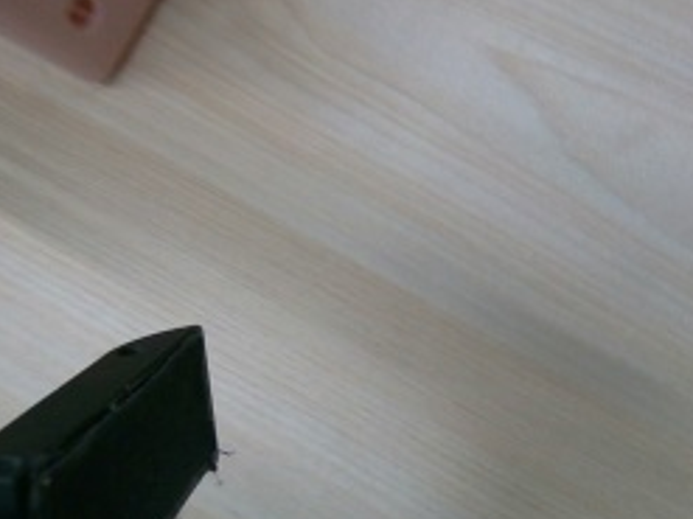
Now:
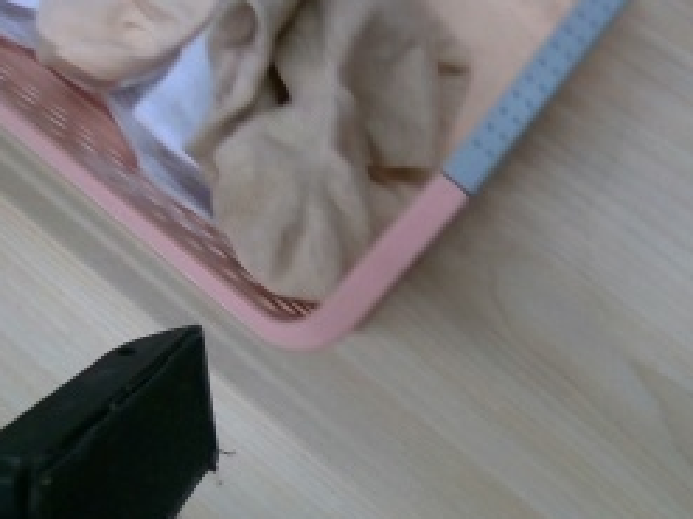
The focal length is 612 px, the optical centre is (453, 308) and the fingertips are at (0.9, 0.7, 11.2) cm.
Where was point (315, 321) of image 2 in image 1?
out of view
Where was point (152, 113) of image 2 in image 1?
out of view
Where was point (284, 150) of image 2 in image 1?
out of view
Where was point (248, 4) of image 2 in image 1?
out of view
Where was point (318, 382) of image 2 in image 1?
[69, 162]
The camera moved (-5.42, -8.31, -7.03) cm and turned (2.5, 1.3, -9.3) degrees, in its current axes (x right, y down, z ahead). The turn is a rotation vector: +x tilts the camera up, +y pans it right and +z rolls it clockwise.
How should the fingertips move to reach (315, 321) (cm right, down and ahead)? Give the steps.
Match in image 1: out of view, so can't triangulate
Depth by eye ~ 16.4 cm
Right of the camera = (x - centre x) * depth / focal length = (315 - 453) * 16.4 / 612 = -3.7 cm
Down from the camera = (y - centre y) * depth / focal length = (321 - 308) * 16.4 / 612 = 0.3 cm
From the fingertips = (right, down, depth) - fingertips = (-3.7, 0.3, 16.4) - (0.9, 0.7, 11.2) = (-4.6, -0.4, 5.2) cm
Would the fingertips close on that exact spot? no
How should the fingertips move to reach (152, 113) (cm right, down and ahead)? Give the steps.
Match in image 1: out of view, so can't triangulate
Depth by eye ~ 22.0 cm
Right of the camera = (x - centre x) * depth / focal length = (152 - 453) * 22.0 / 612 = -10.8 cm
Down from the camera = (y - centre y) * depth / focal length = (113 - 308) * 22.0 / 612 = -7.0 cm
From the fingertips = (right, down, depth) - fingertips = (-10.8, -7.0, 22.0) - (0.9, 0.7, 11.2) = (-11.7, -7.7, 10.8) cm
Would the fingertips close on that exact spot? no
